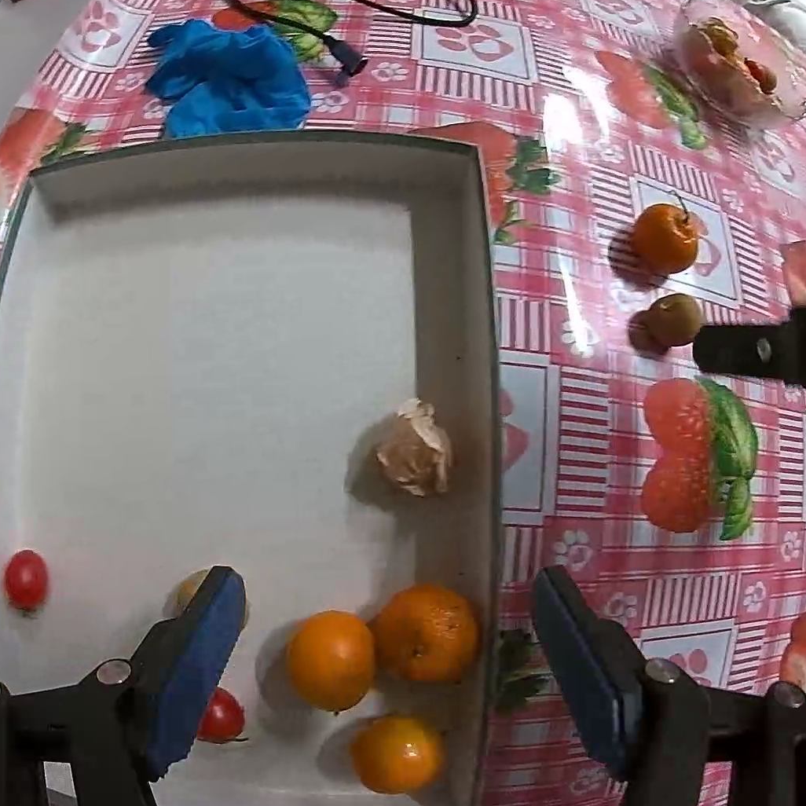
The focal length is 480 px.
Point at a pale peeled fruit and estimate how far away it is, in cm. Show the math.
Location: (415, 459)
Endpoints: (396, 413), (433, 494)
Apparent size = √((433 - 396)² + (494 - 413)²) = 89 px
Actual size ≈ 3.2 cm
Distance = focal length × actual size / apparent size = 480 × 3.2 / 89 = 17.3 cm
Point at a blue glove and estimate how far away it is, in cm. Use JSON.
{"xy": [230, 78], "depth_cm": 18.4}
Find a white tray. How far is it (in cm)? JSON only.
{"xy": [258, 174], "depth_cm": 18.4}
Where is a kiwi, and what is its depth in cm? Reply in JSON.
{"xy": [670, 320], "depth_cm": 18.8}
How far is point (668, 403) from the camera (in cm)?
20.3
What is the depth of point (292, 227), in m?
0.19
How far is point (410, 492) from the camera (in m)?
0.17
